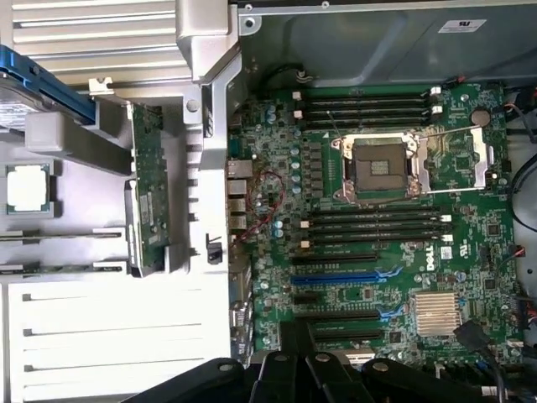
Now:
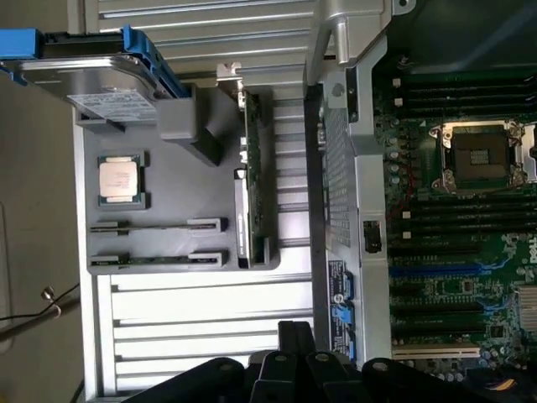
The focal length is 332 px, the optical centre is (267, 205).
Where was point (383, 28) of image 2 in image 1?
[231, 47]
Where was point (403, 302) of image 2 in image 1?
[305, 310]
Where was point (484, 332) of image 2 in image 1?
[383, 338]
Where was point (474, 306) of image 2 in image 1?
[373, 313]
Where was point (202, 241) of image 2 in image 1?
[111, 249]
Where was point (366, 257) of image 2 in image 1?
[208, 268]
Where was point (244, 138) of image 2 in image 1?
[133, 150]
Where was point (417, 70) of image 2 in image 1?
[320, 83]
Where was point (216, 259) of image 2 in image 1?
[121, 268]
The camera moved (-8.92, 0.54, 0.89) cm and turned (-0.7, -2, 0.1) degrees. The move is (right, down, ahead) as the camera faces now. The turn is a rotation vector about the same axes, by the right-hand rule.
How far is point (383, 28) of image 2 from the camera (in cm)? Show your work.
Same point in image 1: (231, 47)
Lens distortion: small
With the camera's turn undone = (231, 47) rotated by (0.7, 2, -0.1) degrees = (242, 43)
Shift in x = 242 - 383 = -141 px
Pixels from centre = 242 - 267 = -25 px
Depth = (focal length * move right - pixels from centre * move ahead) / shift = (332 * (-8.92) - (-25) * 0.89) / (-141) = (-2961.44 - (-22.25)) / (-141) = -2939.19 / (-141) = 20.8 cm
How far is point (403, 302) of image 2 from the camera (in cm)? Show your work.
Same point in image 1: (305, 310)
Lens distortion: small
With the camera's turn undone = (305, 310) rotated by (0.7, 2, -0.1) degrees = (317, 306)
Shift in x = 317 - 403 = -86 px
Pixels from centre = 317 - 267 = 50 px
Depth = (focal length * move right - pixels from centre * move ahead) / shift = (332 * (-8.92) - 50 * 0.89) / (-86) = (-2961.44 - 44.5) / (-86) = -3005.94 / (-86) = 35.0 cm
